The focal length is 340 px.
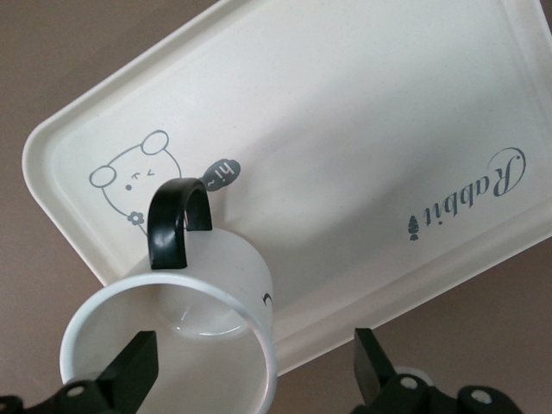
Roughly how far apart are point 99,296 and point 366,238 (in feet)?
0.523

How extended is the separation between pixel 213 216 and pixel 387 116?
126 mm

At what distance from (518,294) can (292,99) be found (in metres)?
0.208

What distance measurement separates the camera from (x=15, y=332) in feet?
0.794

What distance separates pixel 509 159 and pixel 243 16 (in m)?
0.186

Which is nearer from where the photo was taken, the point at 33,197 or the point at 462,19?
the point at 462,19

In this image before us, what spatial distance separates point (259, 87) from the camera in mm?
199

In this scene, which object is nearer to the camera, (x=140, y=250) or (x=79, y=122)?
(x=79, y=122)

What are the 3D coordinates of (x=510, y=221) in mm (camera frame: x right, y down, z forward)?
(155, 7, 222)

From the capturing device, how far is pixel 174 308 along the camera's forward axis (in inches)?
9.17

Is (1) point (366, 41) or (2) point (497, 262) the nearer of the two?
(1) point (366, 41)

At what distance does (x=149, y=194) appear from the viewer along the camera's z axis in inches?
8.46

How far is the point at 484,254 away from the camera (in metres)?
0.225

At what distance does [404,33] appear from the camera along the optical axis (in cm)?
19.2

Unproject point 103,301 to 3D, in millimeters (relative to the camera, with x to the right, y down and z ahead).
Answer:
(-74, 38, 140)

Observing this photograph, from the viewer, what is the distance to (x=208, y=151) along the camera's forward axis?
20.8cm

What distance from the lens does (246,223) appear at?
22.0 centimetres

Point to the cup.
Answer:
(173, 333)
